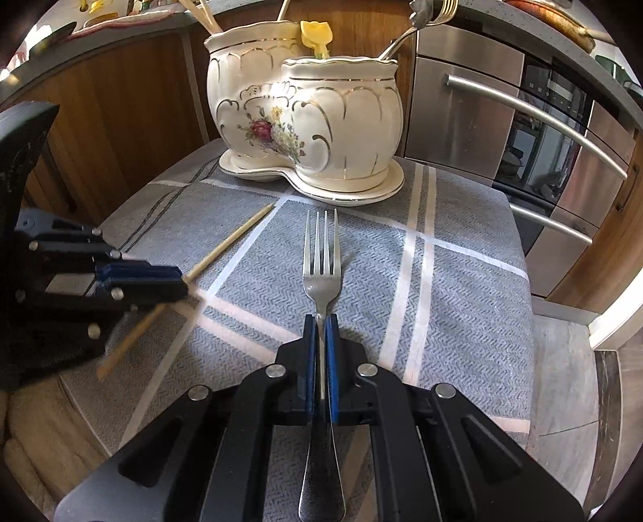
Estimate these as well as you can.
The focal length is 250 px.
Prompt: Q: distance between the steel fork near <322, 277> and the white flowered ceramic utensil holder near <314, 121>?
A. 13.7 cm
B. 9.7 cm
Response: B.

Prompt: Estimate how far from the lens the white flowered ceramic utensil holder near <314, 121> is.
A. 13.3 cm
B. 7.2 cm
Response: A.

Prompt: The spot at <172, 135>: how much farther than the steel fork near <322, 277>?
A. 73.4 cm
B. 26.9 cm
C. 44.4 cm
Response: B.

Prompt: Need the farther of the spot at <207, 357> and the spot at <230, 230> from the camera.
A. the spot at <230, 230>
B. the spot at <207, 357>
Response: A.

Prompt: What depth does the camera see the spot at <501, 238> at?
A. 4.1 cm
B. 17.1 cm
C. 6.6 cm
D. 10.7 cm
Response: B.

